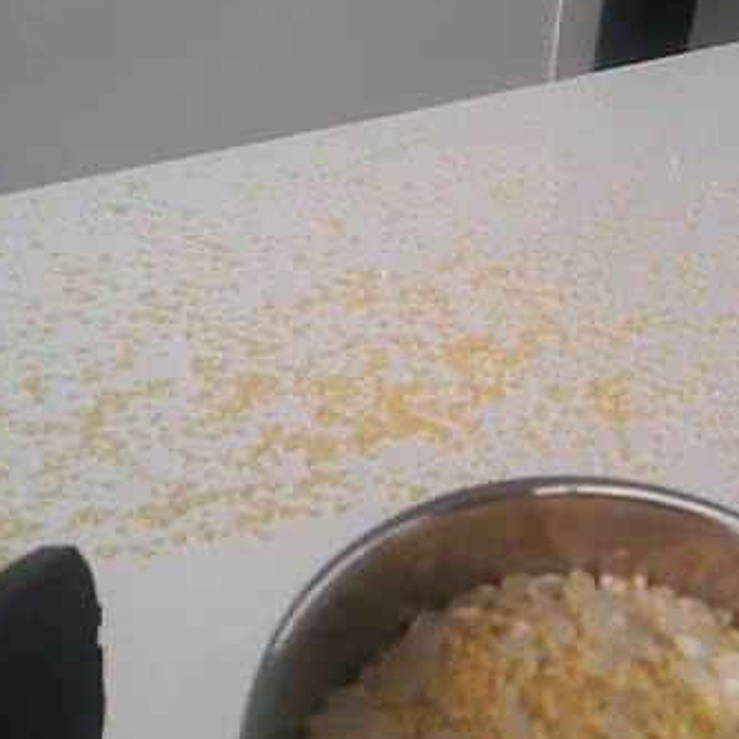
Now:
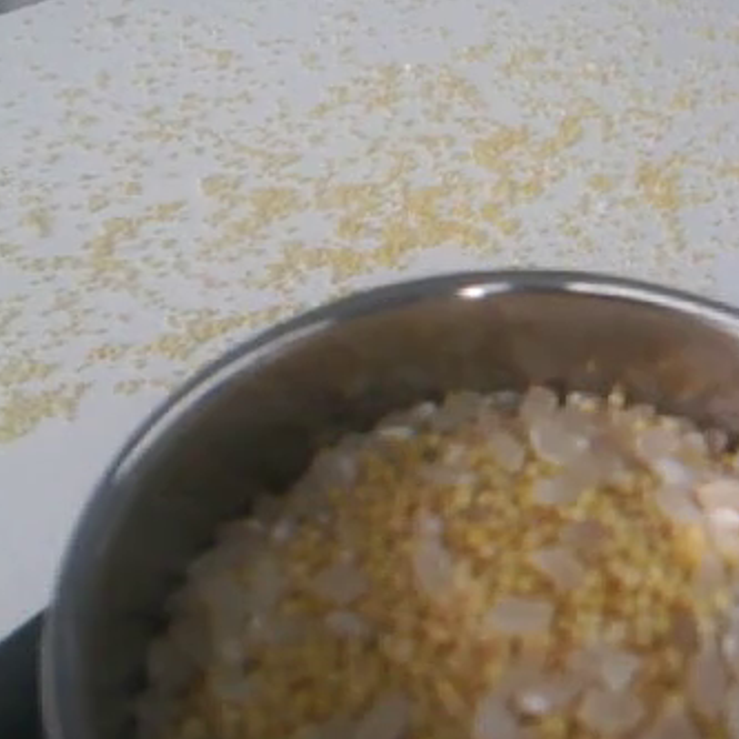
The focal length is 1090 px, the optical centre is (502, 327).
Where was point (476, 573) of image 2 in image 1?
moved
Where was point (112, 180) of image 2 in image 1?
[104, 355]
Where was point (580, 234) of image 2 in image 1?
[535, 438]
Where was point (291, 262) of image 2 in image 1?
[269, 444]
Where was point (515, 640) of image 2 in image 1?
moved
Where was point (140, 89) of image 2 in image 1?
[137, 273]
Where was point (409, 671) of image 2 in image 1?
moved
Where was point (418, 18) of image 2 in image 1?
[396, 230]
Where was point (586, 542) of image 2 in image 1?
moved
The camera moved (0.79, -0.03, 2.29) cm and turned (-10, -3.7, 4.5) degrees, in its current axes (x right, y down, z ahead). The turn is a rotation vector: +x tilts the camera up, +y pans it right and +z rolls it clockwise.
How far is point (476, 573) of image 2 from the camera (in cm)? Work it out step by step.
Same point in image 1: it moved, so can't triangulate
Depth by eye: about 9.2 cm
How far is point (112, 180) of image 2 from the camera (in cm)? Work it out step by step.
Same point in image 1: (104, 355)
Lens distortion: small
Corrected for the turn = (104, 355) rotated by (10, 3.7, -4.5) degrees = (175, 193)
Disparity in x = 175 - 112 = 63 px
Pixels from centre = 175 - 502 = -327 px
Depth = (focal length * move right - pixels from centre * move ahead) / disparity = (1090 * 0.79 - (-327) * 2.29) / 63 = (861.1 - (-748.83)) / 63 = 1609.93 / 63 = 25.6 cm
